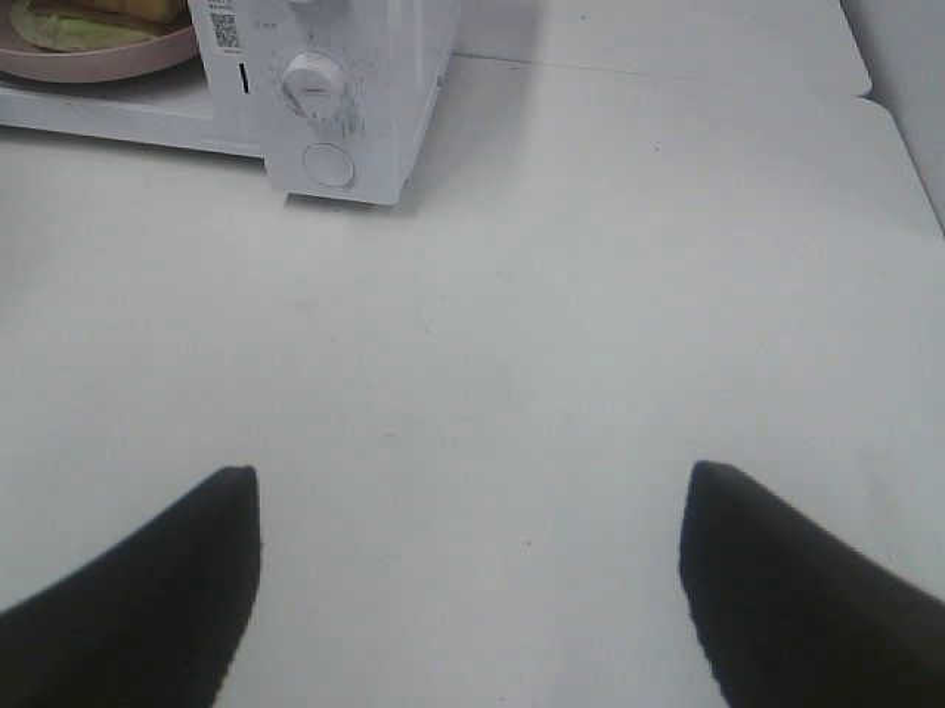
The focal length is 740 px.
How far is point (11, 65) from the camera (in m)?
0.518
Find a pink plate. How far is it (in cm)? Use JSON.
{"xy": [24, 59], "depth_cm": 51.2}
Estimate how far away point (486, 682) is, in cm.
33.3
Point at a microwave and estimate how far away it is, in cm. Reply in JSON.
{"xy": [316, 87], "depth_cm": 43.9}
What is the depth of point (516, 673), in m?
0.336
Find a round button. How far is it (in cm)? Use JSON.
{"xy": [330, 165], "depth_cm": 50.1}
